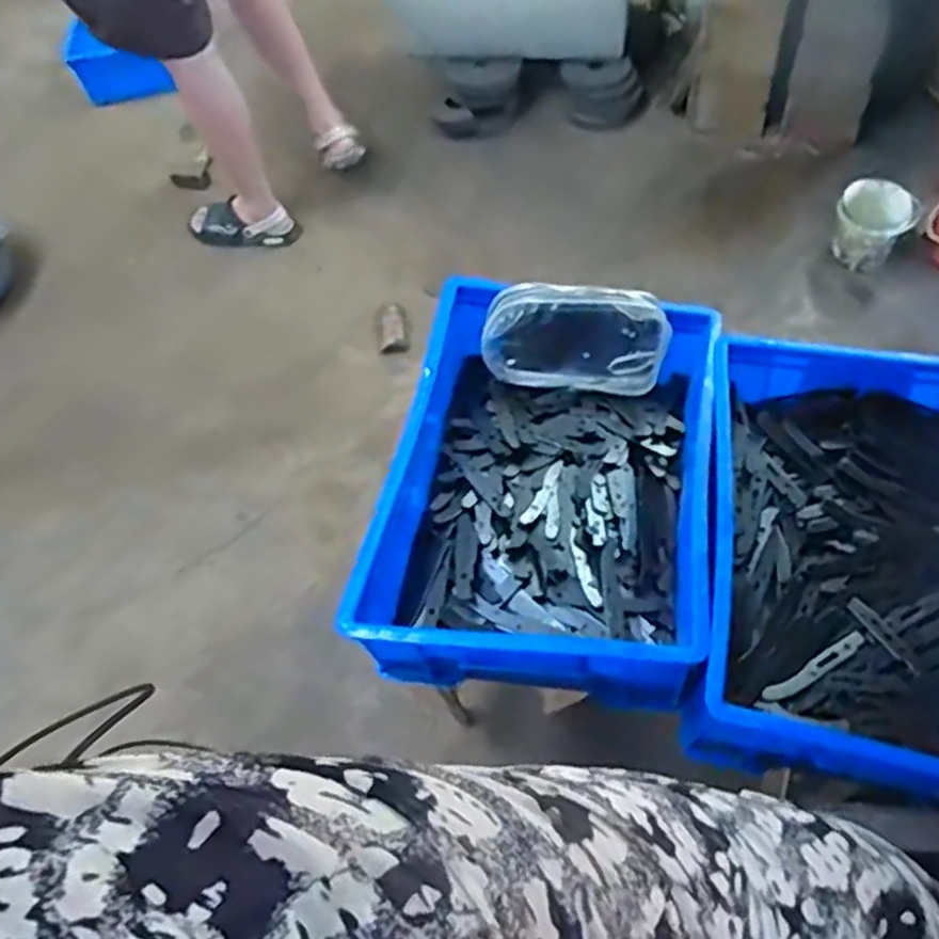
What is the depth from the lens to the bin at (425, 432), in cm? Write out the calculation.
Edge pixels: (455, 276), (455, 691)
Actual size parallel to the image plane ≈ 40.8 cm
Apparent size = 691 - 276 = 415 px
Focal length ≈ 750 px
Distance = focal length * actual size / apparent size = 750 * 40.8 / 415 = 73.7 cm
